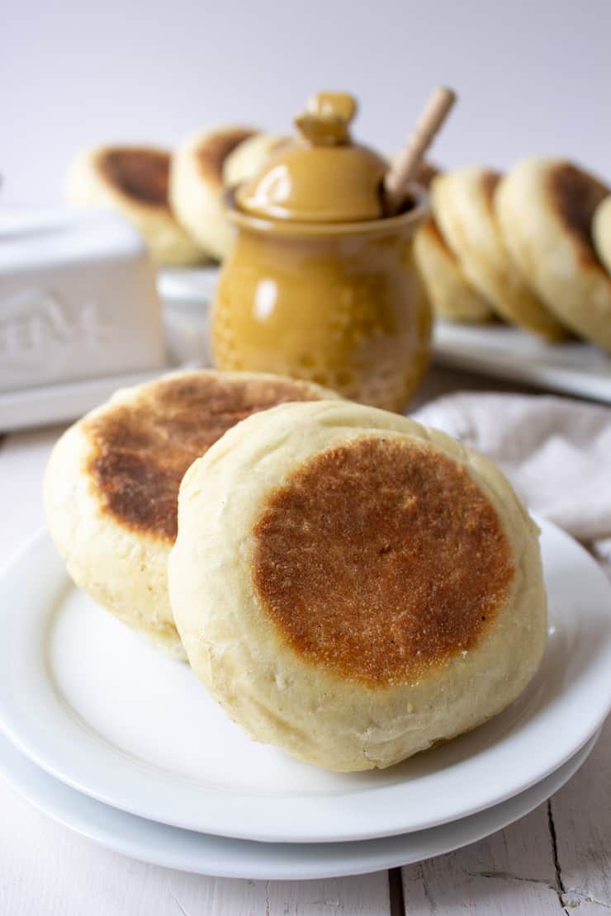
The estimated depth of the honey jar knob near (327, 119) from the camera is 59.5 centimetres.
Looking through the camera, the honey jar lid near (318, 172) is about 59.2 centimetres away.
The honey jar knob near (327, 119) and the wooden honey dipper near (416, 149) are 3.7 centimetres apart.
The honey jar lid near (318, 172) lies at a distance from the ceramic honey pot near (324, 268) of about 3.7 centimetres.
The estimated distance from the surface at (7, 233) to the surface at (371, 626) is 30.6 centimetres.
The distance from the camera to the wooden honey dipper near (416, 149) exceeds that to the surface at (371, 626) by 15.5 centimetres.
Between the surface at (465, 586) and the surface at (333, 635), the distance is 4.3 centimetres.
